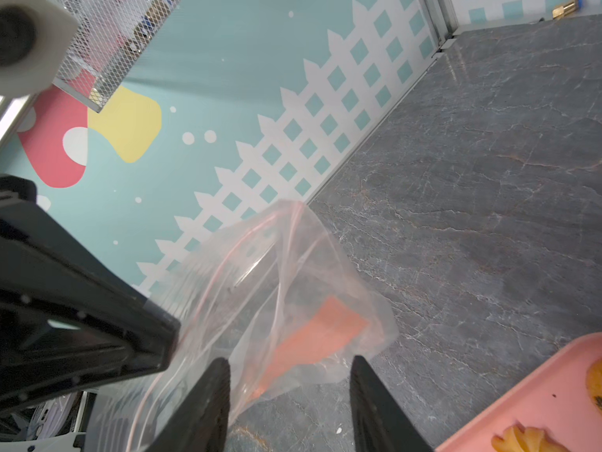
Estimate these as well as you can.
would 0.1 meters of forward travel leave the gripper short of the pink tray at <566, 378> no
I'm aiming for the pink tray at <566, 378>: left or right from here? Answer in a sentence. With the gripper as reference, the pink tray at <566, 378> sits to the right.
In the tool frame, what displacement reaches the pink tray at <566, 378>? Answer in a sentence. In the gripper's own frame, the offset from the fingertips to the pink tray at <566, 378> is 0.189 meters to the right, 0.079 meters down and 0.058 meters forward.
